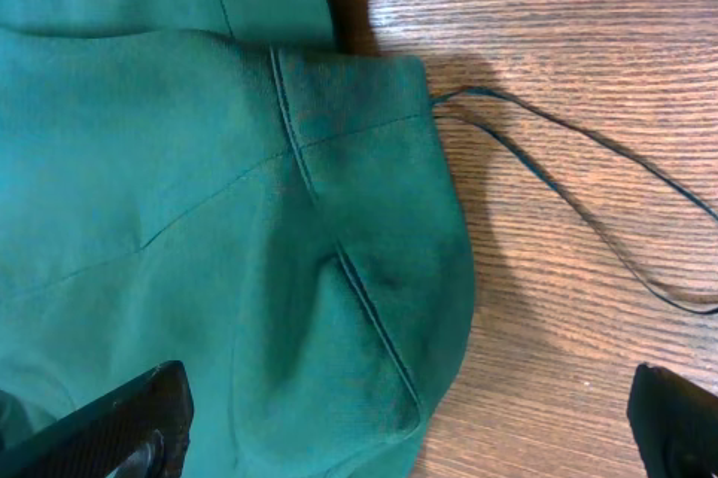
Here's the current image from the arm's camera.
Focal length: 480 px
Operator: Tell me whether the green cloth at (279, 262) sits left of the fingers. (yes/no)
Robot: Yes
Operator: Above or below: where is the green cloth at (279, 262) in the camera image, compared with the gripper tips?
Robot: Above
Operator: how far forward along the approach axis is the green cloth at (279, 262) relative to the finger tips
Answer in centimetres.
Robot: Approx. 6.1 centimetres
